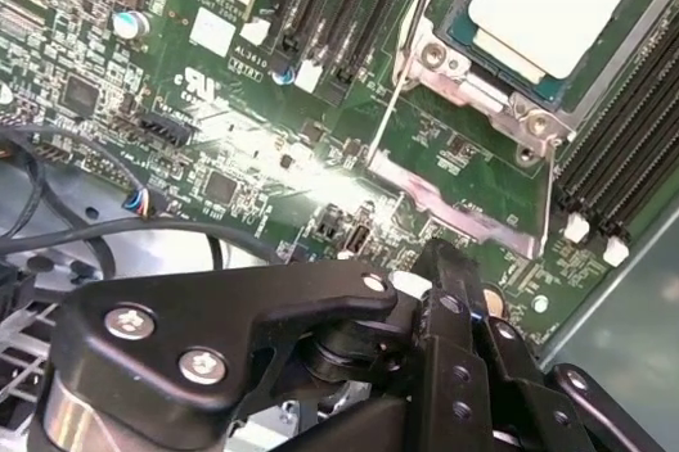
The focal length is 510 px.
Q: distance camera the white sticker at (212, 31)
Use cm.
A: That's 18.1 centimeters.
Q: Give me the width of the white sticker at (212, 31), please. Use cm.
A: Approximately 1.3 centimeters.
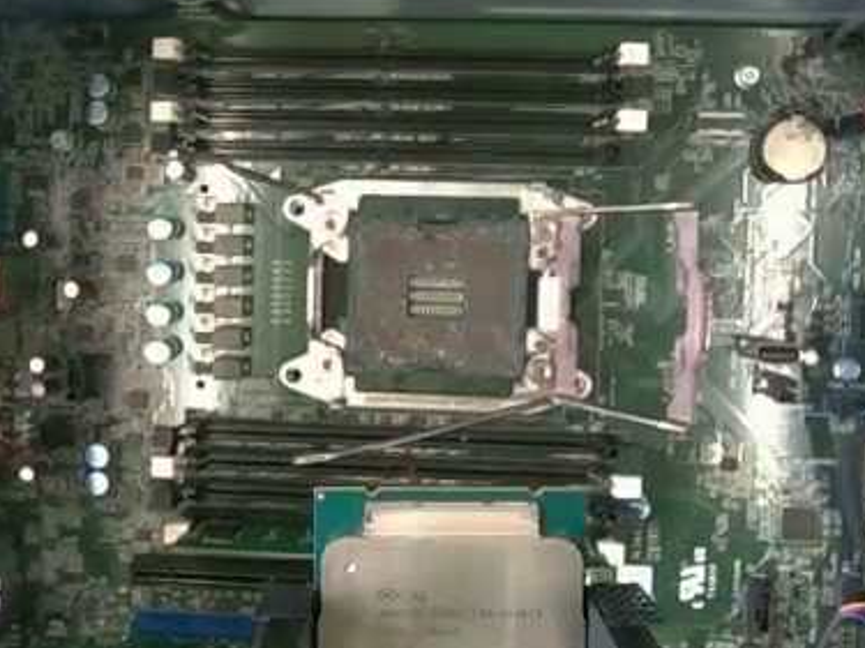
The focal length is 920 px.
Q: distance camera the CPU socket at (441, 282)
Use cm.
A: That's 30.4 centimeters.
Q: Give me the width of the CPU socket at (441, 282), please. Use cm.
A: Approximately 8.7 centimeters.
